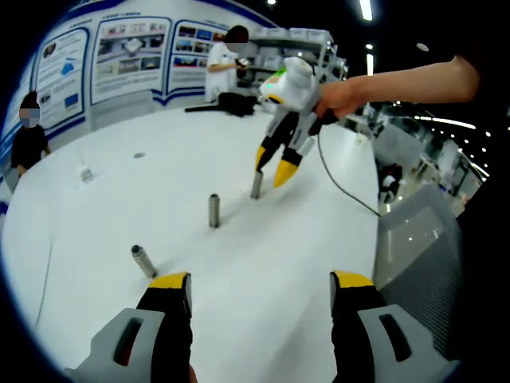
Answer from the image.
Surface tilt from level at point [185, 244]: 0°
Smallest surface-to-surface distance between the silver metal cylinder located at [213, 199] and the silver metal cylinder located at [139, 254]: 10.5cm
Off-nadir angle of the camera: 54°
